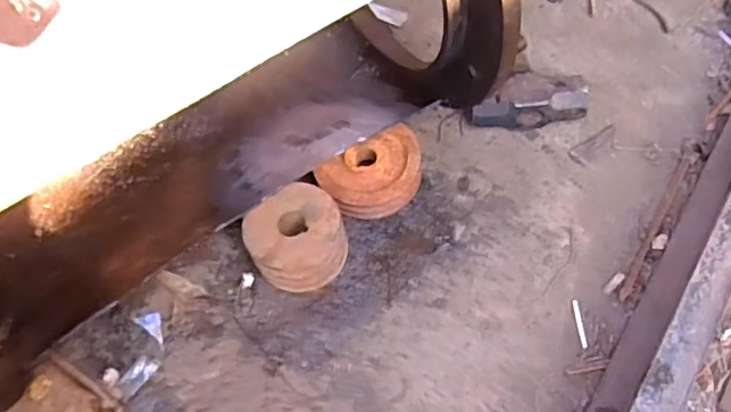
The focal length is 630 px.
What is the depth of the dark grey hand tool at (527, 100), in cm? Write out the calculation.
Edges: (468, 111), (588, 96)
Physical size across the view ≈ 14.2 cm
Size in the image = √((588 − 468)² + (111 − 96)²) = 121 px
Distance from the camera = focal length × physical size ÷ size in the image = 630 × 14.2 ÷ 121 = 73.9 cm
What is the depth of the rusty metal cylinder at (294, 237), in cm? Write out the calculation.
Edges: (271, 195), (327, 284)
Physical size across the view ≈ 10.9 cm
Size in the image = √((327 − 271)² + (284 − 195)²) = 105 px
Distance from the camera = focal length × physical size ÷ size in the image = 630 × 10.9 ÷ 105 = 65.4 cm
